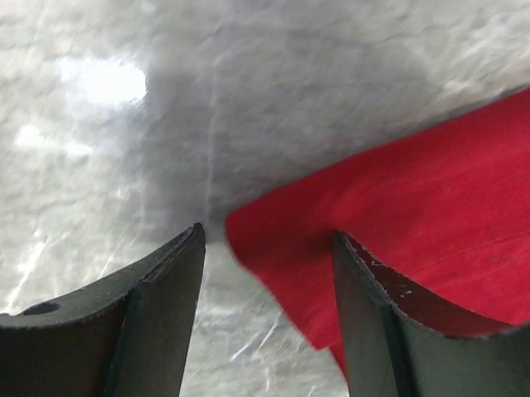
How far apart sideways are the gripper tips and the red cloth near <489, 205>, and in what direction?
Right by 8.4 centimeters.

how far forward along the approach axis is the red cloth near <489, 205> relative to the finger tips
1.2 centimeters.

